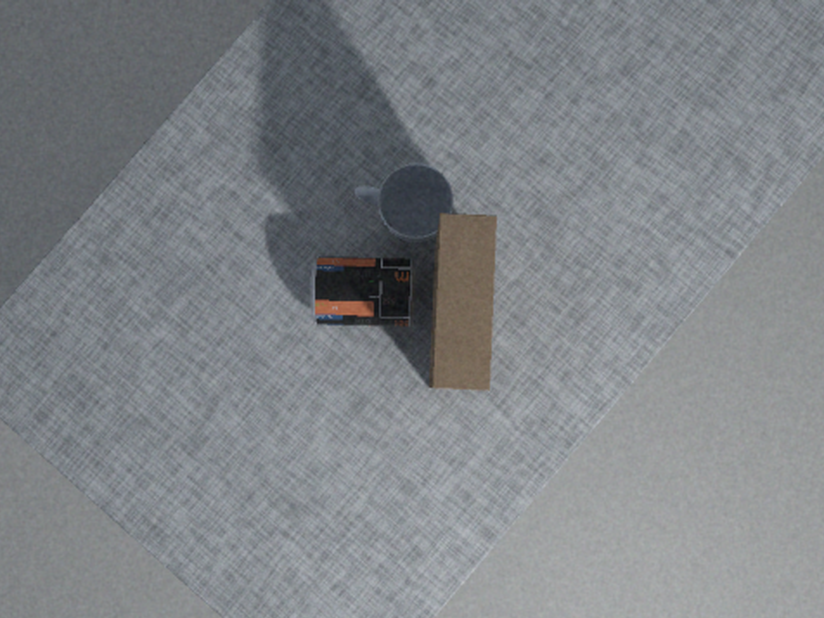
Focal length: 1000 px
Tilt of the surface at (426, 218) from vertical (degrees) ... 90
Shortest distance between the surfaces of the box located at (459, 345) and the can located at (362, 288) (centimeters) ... 2.0
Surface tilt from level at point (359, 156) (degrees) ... 0
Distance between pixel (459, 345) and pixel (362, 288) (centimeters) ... 19.4
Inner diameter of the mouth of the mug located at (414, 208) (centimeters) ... 7.6
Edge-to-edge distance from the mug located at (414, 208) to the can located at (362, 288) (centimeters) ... 1.8
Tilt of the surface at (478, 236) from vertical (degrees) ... 90
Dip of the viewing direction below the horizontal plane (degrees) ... 86
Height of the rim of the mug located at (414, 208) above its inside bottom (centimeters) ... 7.9
